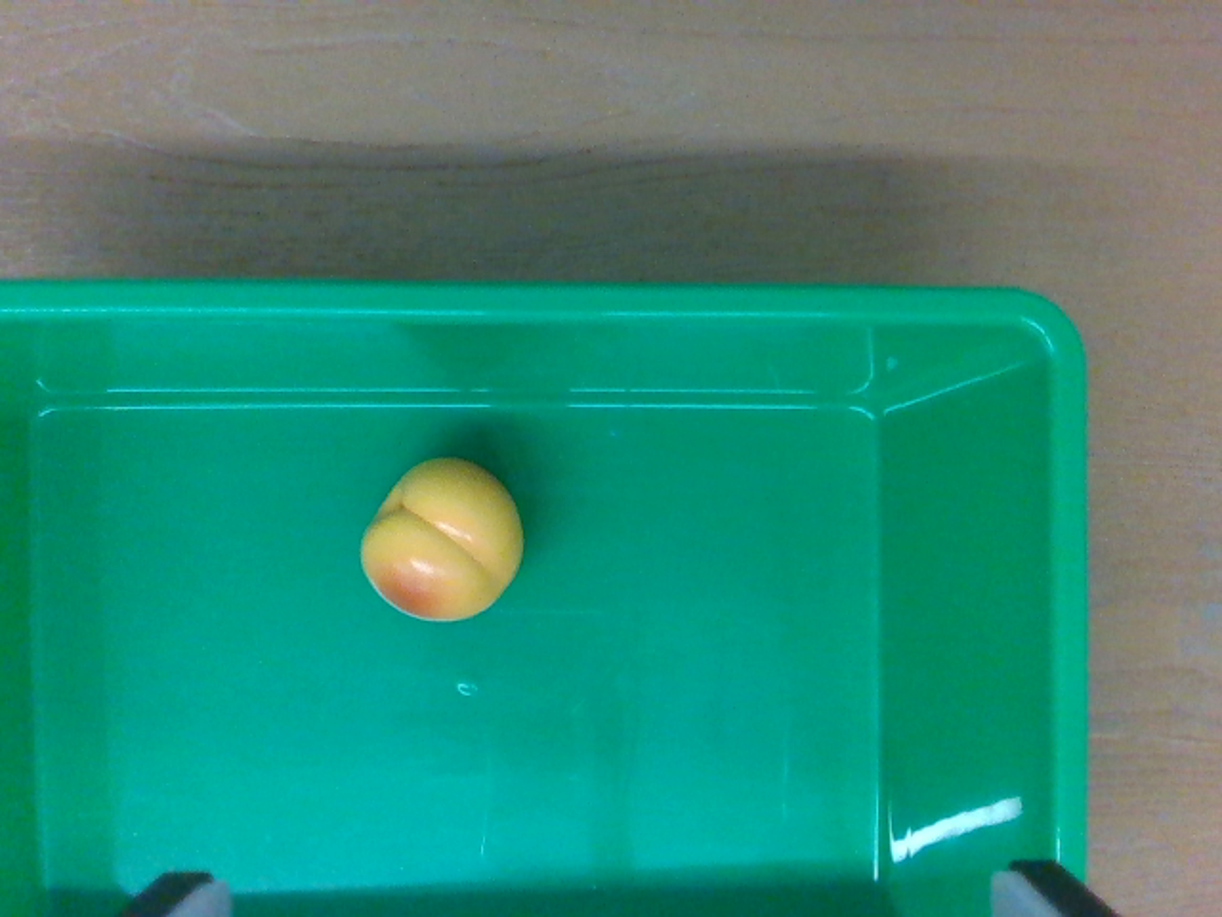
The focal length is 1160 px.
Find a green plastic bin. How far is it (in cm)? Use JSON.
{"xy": [974, 497], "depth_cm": 41.4}
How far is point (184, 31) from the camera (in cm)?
47.2
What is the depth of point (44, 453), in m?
0.471
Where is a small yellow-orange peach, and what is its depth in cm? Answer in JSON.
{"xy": [442, 539], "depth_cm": 42.9}
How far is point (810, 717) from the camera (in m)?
0.489
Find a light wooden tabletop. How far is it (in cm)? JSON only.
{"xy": [611, 115], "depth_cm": 48.2}
